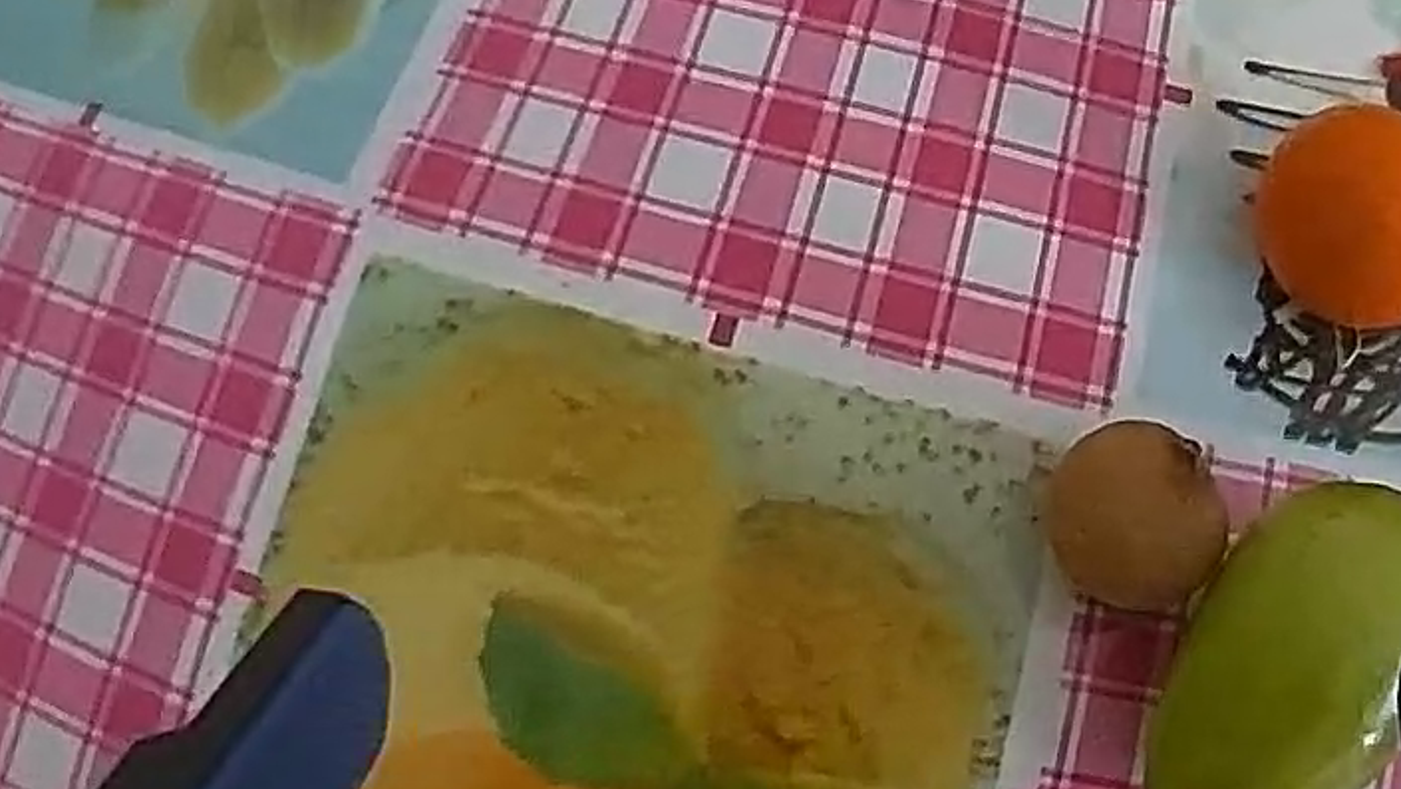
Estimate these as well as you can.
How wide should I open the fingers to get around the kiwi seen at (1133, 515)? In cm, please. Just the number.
2.6
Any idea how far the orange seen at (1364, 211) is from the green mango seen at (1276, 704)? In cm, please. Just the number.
7.6
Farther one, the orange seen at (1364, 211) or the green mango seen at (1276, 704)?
orange
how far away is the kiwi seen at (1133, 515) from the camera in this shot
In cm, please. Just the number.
15.9
